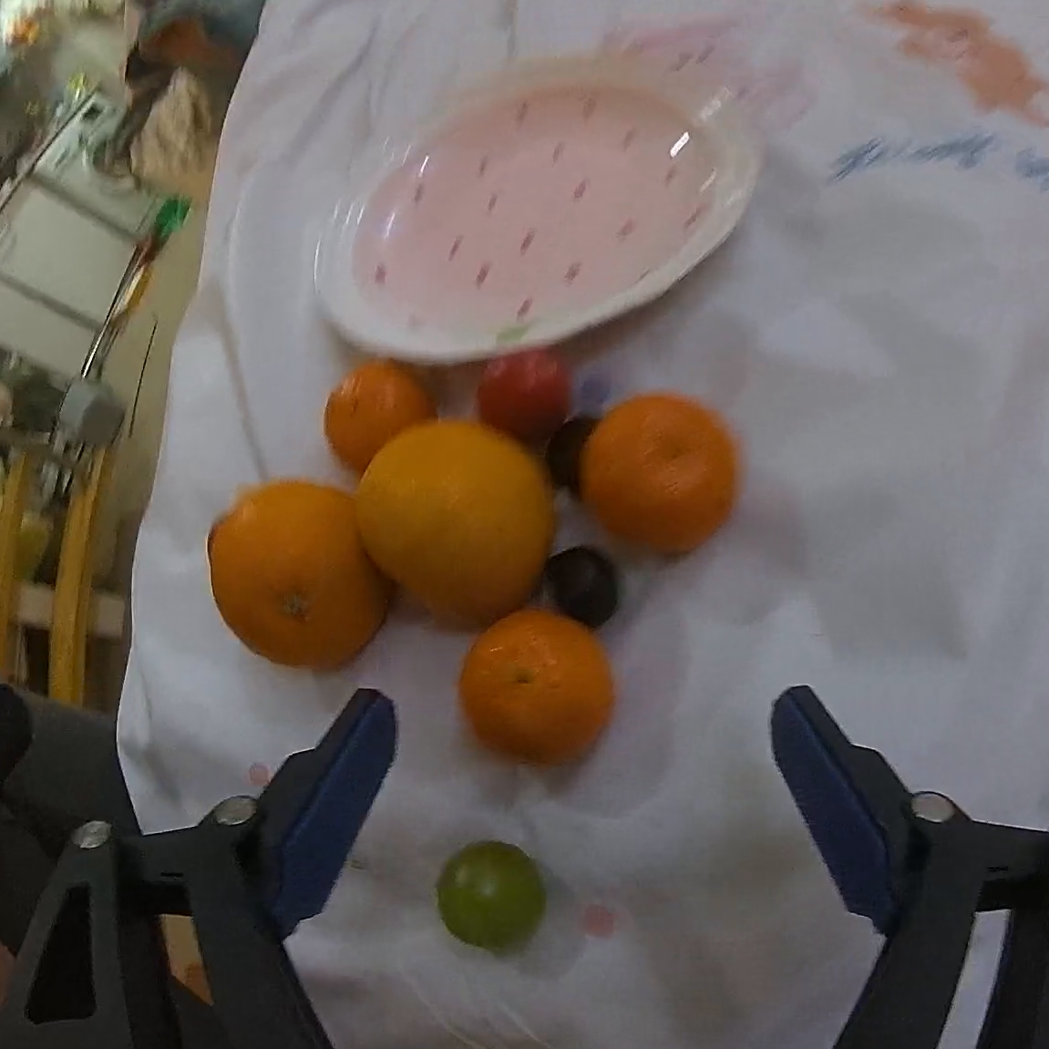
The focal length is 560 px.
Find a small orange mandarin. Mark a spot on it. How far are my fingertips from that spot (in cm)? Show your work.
Where the fingertips would meet: pixel (589, 701), depth ≈ 12.9 cm
Small orange mandarin: pixel (536, 685), depth ≈ 13.7 cm
Ahead = object depth - fingertip depth = 13.7 - 12.9 = 0.8 cm
Right of the fingertips ≈ -1.3 cm
Down from the fingertips ≈ -0.2 cm
Total distance = √(ahead² + right² + down²) = √(0.8² + (-1.3)² + (-0.2)²) = 1.5 cm
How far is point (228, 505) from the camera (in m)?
0.217
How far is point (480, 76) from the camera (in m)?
0.254
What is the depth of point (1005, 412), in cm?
12.8
